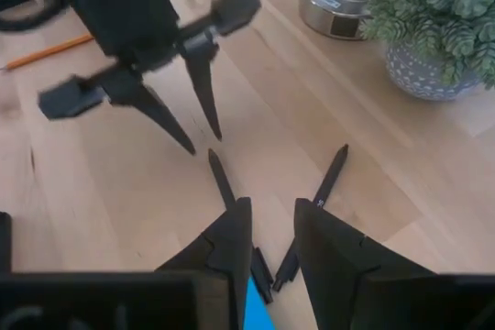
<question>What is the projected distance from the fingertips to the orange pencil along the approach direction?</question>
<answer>31.8 cm.</answer>
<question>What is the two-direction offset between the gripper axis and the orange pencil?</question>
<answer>Left 29.3 cm, then up 5.4 cm.</answer>
